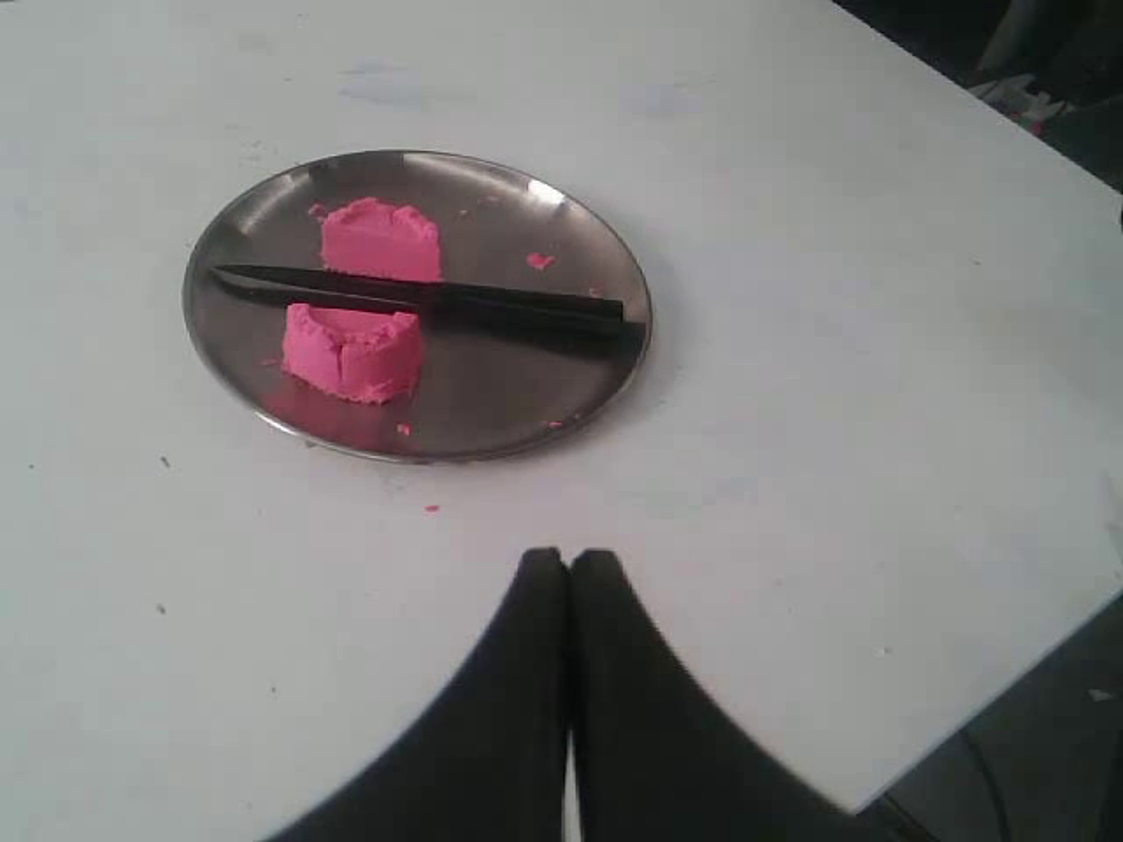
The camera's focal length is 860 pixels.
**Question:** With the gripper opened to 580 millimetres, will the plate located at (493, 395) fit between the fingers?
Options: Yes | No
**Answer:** Yes

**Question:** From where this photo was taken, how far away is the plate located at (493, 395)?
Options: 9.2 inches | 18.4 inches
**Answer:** 18.4 inches

